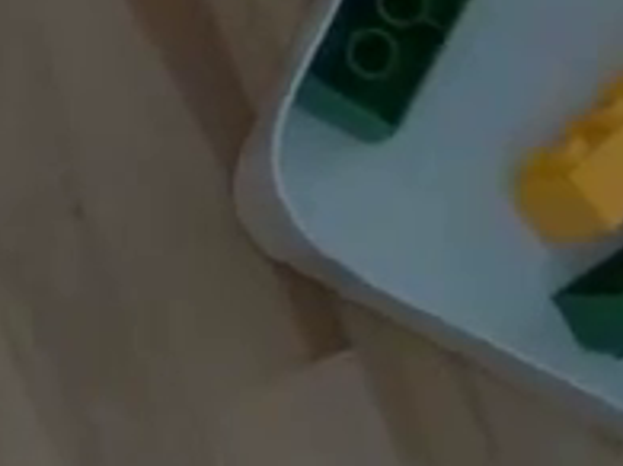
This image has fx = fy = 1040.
What distance separates pixel (515, 317) from pixel (567, 65)? (in mm) Number only.
=> 73
Estimate how far pixel (522, 20) lies from pixel (91, 27) in the physical scene. (in mm) Number only.
=> 123
Give me the range from the camera to pixel (91, 27). (in mm) Number only.
=> 297
